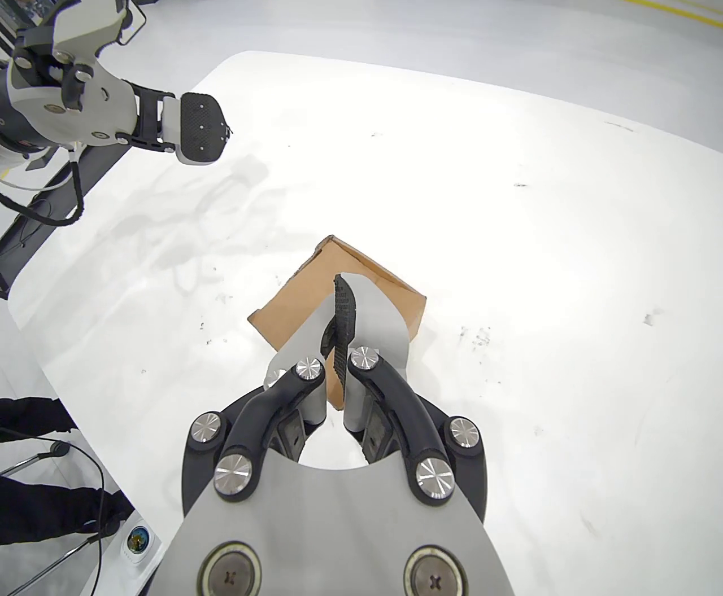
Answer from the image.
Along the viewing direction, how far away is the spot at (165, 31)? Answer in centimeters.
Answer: 219.0
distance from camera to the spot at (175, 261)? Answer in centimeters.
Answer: 31.3
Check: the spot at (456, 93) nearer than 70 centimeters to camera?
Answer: yes
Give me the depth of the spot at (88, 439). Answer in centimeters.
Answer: 24.9
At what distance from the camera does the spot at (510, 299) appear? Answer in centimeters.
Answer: 22.2
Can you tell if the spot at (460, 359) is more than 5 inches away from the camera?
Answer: yes
